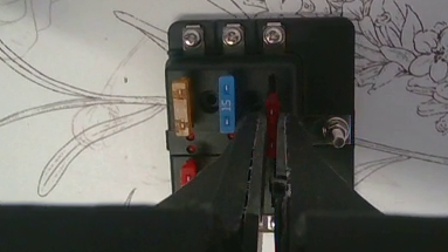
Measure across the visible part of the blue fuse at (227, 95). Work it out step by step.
True size ≈ 2.0 cm
Edges: (227, 75), (227, 133)
Apparent size = 133 − 75 = 58 px
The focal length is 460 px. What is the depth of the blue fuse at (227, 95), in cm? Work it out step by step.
Depth = focal length × true size / apparent size = 460 × 2.0 / 58 = 15.9 cm
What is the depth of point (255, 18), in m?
0.18
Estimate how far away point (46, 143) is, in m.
0.19
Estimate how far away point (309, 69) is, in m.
0.17
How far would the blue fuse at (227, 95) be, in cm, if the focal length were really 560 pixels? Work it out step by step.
Depth = focal length × true size / apparent size = 560 × 2.0 / 58 = 19.3 cm
